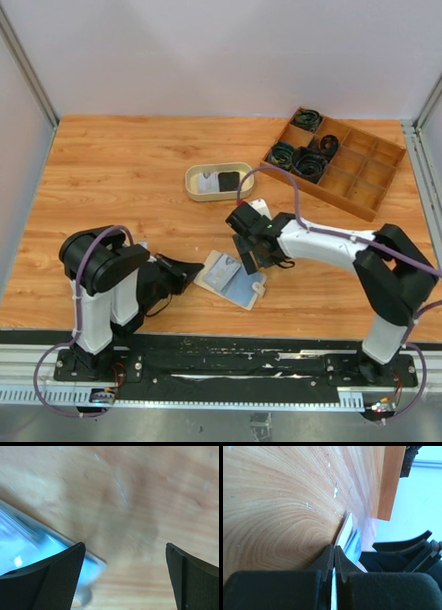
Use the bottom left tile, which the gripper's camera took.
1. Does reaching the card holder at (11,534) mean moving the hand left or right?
left
